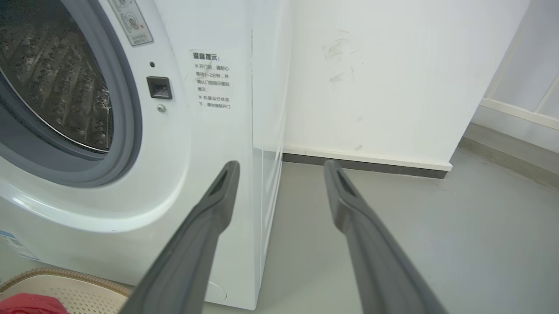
**point (x=277, y=251) vs the dark skirting at (x=373, y=167), which is further away
Tell me briefly.**
That would be the dark skirting at (x=373, y=167).

**Point (x=82, y=15) or point (x=121, y=280): which one is farther away from the camera? Tell me briefly.**
My answer is point (x=121, y=280).

**How far would I have to move to get from point (x=82, y=15) to the dark skirting at (x=373, y=167) in a straight line? Tell me briefly.**
About 95.0 centimetres apart.

**Along the viewing direction, how far away is point (x=145, y=95)? Tell me briefly.**
The camera is 22.8 centimetres from point (x=145, y=95).

**point (x=386, y=39) further than 200 centimetres from cam**
Nope

**what is distance between point (x=121, y=280) and point (x=277, y=251)
Tell me briefly.**
36.9 centimetres

**what is distance of point (x=283, y=290) to the camera
Tell me briefly.**
It's roughly 51.0 centimetres from the lens.

**Compute the depth of point (x=509, y=28) in camera coordinates. Tell me briefly.**
It's roughly 59.6 centimetres from the lens.

